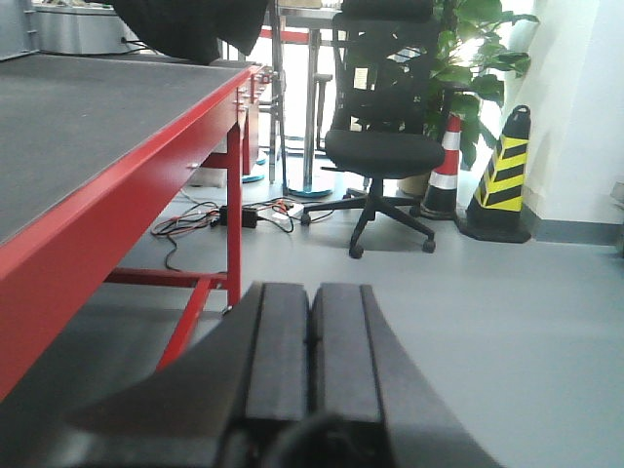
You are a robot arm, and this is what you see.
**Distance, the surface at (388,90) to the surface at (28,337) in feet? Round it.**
Just about 7 ft.

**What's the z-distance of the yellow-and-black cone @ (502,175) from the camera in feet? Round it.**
Its depth is about 8 ft.

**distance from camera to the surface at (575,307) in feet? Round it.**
It's about 6 ft away.

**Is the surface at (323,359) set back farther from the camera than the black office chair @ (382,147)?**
no

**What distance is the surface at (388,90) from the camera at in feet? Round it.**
8 ft or so.

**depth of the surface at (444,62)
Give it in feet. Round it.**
The camera is 8 ft from the surface at (444,62).

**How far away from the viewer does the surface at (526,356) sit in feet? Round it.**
5 ft or so.

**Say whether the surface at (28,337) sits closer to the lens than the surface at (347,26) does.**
yes

